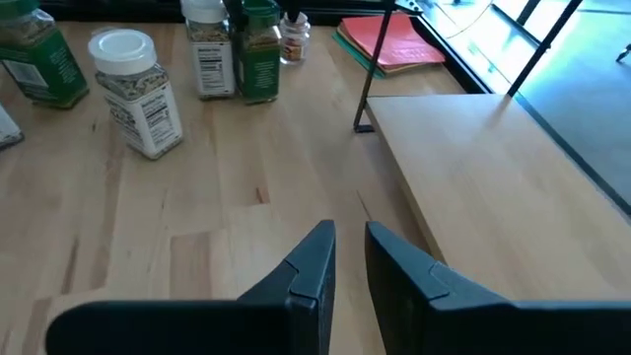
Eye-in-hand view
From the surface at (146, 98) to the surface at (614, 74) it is 3347mm.
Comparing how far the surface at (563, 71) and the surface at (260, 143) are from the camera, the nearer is the surface at (260, 143).
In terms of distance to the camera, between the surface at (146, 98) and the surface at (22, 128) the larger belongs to the surface at (22, 128).
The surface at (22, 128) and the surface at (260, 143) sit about 231mm from each other.
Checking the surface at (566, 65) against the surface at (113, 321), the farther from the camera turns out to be the surface at (566, 65).
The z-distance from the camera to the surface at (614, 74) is 2458mm.
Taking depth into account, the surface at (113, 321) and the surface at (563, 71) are 3116mm apart.
